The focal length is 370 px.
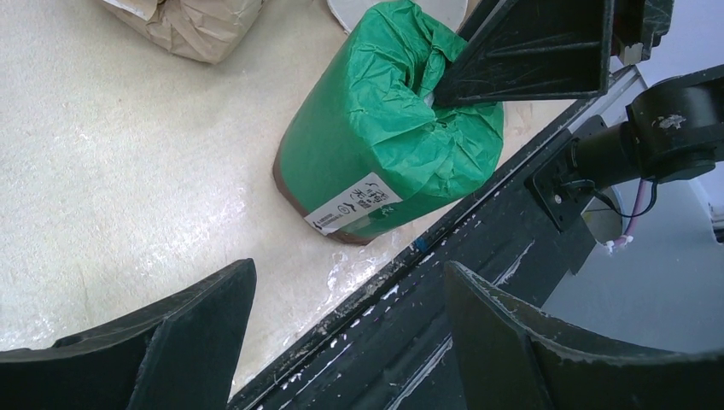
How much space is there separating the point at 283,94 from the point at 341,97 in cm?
12.5

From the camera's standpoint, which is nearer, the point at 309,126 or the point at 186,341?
the point at 186,341

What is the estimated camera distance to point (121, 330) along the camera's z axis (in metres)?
0.079

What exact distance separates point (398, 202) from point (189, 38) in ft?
0.531

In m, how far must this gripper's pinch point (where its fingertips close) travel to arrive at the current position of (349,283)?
0.123

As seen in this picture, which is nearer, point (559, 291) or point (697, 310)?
point (559, 291)

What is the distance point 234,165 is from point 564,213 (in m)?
0.342

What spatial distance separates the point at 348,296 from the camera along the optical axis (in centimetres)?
26.5

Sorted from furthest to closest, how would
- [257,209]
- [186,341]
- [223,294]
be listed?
1. [257,209]
2. [223,294]
3. [186,341]

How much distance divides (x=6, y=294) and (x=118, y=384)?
0.560ft

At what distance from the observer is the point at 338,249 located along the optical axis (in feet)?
0.884

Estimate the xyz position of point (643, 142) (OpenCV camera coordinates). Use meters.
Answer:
(0.260, -0.060, 0.342)

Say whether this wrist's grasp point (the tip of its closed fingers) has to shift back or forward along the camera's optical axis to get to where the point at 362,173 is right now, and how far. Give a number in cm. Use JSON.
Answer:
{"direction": "forward", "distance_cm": 2.4}

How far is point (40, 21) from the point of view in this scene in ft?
0.691

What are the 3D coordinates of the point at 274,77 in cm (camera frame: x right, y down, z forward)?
(-7.0, -9.7, 27.7)

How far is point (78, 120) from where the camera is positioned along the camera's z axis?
20.8cm

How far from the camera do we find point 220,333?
11.2 centimetres

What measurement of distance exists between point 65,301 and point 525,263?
0.350m

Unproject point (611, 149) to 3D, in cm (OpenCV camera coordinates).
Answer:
(25.3, -5.9, 37.7)

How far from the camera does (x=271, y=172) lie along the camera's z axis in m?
0.258

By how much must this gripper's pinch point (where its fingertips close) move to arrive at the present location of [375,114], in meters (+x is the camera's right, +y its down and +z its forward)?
(0.011, -0.066, 0.018)

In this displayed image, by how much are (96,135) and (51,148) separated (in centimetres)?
2.2

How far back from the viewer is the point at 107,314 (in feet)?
0.636

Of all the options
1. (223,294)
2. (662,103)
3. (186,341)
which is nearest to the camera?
(186,341)

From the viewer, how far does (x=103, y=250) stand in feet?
0.655

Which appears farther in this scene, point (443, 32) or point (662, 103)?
point (662, 103)

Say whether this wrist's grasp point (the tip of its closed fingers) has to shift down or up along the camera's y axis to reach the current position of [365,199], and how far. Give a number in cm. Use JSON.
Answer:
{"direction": "up", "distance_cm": 2.8}
